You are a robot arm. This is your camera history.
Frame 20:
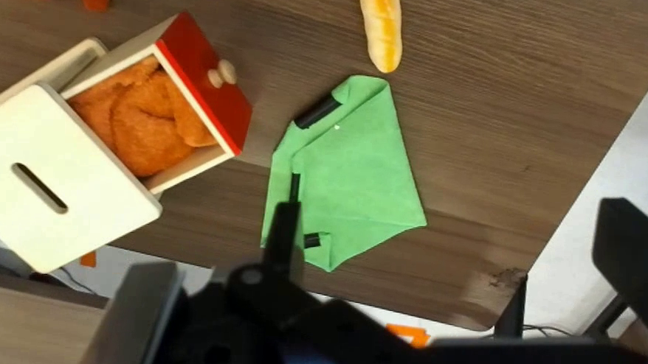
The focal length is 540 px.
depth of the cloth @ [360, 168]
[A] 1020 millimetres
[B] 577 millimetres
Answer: B
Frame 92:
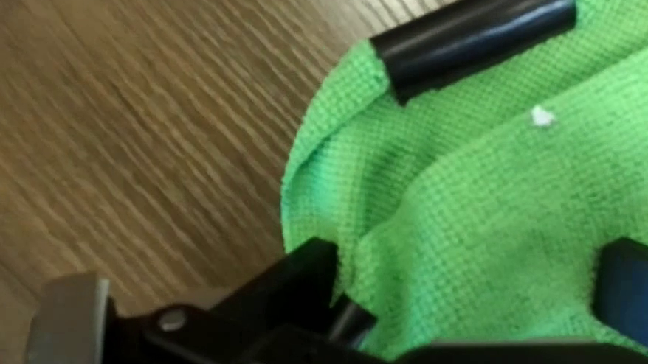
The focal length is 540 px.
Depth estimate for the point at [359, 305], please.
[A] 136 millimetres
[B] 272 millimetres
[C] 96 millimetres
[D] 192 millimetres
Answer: A
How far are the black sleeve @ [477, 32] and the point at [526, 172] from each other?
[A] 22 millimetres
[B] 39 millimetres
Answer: B
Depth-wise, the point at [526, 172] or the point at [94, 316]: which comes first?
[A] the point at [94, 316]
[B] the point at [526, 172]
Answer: A
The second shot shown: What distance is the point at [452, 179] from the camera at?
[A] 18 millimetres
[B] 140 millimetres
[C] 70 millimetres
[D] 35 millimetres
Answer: B
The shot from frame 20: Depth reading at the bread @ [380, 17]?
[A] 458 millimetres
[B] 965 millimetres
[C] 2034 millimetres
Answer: A
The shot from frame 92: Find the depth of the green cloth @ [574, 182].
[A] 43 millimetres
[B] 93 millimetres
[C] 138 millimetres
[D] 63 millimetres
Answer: C
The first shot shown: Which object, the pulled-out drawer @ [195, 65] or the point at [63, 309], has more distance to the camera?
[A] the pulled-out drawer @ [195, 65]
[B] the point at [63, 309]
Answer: B
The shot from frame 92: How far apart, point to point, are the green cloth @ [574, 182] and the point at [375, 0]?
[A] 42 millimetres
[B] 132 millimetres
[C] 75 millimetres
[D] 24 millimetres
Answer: C
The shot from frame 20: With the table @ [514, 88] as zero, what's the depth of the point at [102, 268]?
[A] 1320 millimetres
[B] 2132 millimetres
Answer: A
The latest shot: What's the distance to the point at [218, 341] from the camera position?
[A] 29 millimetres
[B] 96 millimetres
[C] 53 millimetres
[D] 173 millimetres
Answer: B
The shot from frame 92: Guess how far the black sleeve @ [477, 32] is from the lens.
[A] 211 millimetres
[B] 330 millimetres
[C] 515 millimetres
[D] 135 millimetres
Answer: D
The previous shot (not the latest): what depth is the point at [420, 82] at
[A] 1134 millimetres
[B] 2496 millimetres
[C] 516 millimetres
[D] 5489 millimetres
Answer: C
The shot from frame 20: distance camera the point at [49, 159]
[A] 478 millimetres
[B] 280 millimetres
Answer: A
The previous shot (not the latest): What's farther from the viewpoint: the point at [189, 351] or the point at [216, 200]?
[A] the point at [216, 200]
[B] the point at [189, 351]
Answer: A
